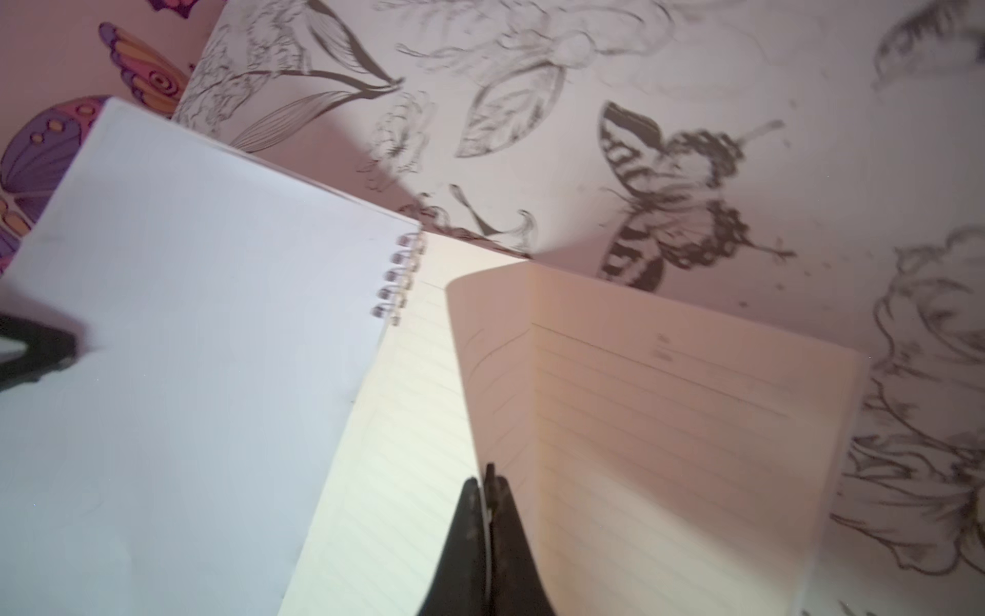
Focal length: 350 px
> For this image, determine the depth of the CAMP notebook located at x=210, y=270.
Maybe 18.1 centimetres.
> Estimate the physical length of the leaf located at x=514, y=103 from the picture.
6.0 centimetres end to end.
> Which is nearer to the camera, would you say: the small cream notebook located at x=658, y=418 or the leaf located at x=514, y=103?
The small cream notebook is the nearer one.
